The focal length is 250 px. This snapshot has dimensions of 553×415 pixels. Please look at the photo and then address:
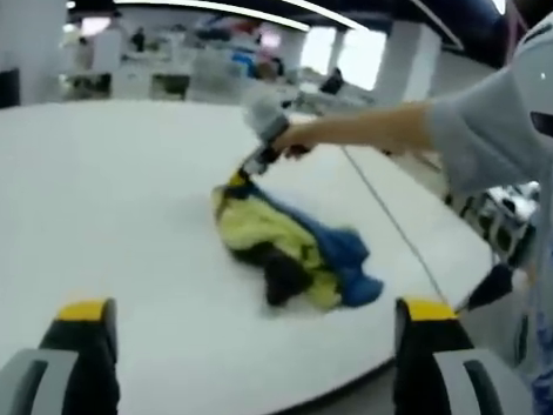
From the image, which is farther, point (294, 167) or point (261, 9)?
point (261, 9)

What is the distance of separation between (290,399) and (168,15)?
7510 millimetres

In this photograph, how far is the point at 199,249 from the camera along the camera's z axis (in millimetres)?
366

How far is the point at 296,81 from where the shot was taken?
2.629 m

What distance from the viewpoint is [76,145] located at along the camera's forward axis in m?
0.505

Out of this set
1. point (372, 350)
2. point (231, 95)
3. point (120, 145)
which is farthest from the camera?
point (231, 95)

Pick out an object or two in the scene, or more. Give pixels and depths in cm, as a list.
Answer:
- white table (46,227): 28.1 cm

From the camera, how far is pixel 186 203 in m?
0.446

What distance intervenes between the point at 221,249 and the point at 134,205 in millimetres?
185

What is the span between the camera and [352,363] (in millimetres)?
266

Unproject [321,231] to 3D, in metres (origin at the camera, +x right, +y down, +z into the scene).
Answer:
(0.062, 0.033, 0.344)

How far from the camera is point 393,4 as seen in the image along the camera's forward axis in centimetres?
291.8

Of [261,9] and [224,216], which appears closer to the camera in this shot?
[224,216]

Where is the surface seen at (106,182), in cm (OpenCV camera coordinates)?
(-34.8, -4.8, 42.4)

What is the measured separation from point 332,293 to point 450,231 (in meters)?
0.563

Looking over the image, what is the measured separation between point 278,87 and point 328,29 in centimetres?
510.7

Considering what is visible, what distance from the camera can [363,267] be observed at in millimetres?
429

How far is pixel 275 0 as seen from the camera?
16.067ft
